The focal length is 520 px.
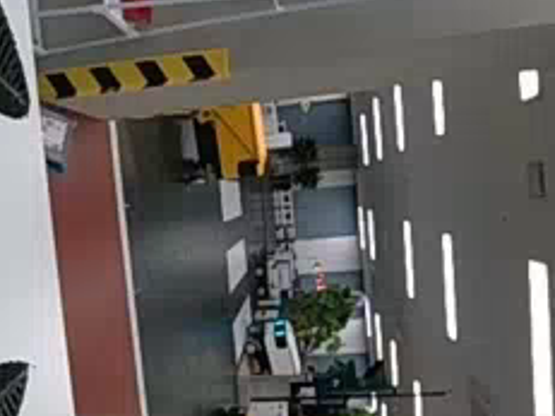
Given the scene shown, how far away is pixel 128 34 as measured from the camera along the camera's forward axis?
1.922 meters

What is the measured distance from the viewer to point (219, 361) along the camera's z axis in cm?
561.3

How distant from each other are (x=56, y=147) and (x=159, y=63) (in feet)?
1.687

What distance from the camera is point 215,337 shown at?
554.5cm

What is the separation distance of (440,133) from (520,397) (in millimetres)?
3169

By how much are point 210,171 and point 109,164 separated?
186.6cm

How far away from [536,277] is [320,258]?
6352mm

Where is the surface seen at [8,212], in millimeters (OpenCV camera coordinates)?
(-218, 4, 403)

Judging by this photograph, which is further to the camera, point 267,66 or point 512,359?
point 512,359

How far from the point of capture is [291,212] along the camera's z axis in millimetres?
10122

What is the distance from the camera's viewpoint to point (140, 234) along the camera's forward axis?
346.6 centimetres

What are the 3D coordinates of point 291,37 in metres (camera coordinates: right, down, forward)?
(0.048, -0.632, 1.981)

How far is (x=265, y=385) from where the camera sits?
650.3cm

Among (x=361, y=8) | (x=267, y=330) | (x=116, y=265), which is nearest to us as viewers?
(x=361, y=8)

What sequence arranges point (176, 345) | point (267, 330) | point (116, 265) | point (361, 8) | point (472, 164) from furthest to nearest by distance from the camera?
1. point (267, 330)
2. point (472, 164)
3. point (176, 345)
4. point (116, 265)
5. point (361, 8)

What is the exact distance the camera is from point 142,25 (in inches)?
75.84

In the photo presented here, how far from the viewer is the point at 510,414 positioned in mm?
4658

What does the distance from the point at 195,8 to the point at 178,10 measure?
0.064m

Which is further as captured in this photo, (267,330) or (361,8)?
(267,330)

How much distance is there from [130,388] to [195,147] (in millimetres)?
2721

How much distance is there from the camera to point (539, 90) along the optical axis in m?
3.791

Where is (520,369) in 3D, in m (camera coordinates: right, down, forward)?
(2.001, 1.341, 4.414)

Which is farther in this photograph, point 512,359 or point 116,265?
point 512,359
